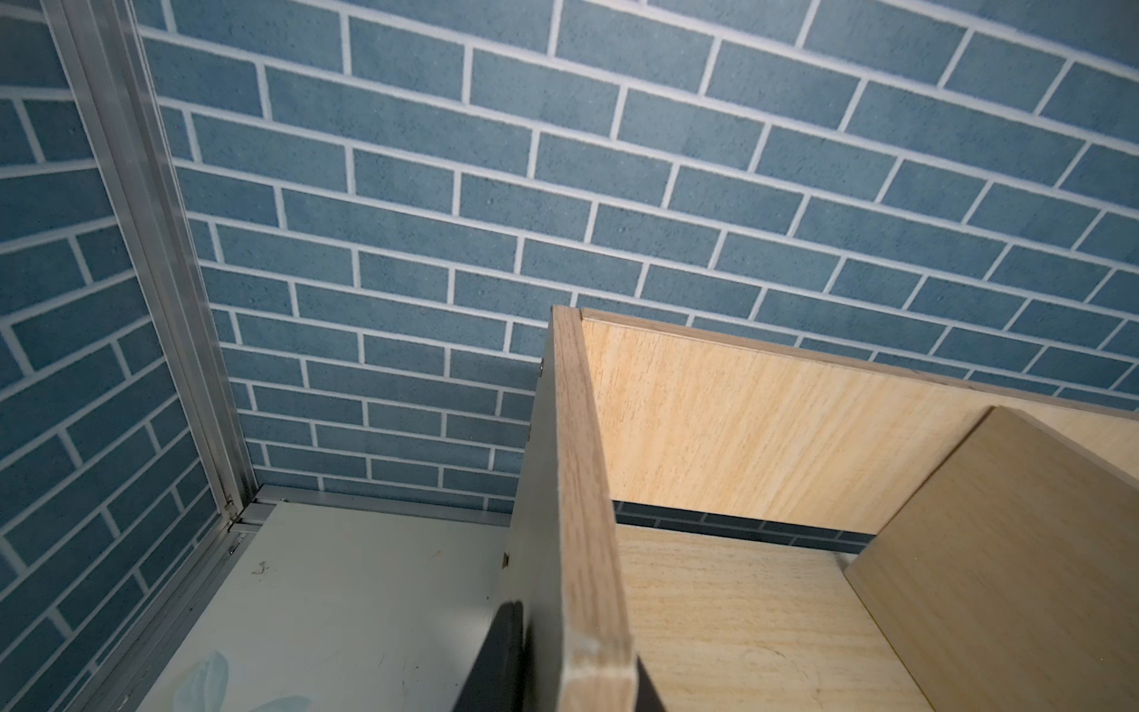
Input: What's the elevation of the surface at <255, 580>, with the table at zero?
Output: 0.0 cm
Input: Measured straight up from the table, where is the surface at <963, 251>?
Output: 38.4 cm
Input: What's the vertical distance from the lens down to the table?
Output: 42.6 cm
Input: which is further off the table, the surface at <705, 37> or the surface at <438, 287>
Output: The surface at <705, 37>
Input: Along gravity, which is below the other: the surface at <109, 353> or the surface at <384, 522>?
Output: The surface at <384, 522>
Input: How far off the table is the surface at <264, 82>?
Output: 41.9 cm
